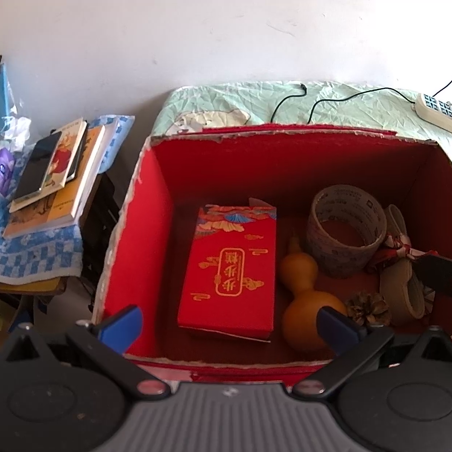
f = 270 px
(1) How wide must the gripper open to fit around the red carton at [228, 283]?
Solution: Approx. 0.08 m
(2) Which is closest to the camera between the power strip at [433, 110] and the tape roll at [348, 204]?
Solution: The tape roll
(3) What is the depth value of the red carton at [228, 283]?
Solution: Approx. 0.23 m
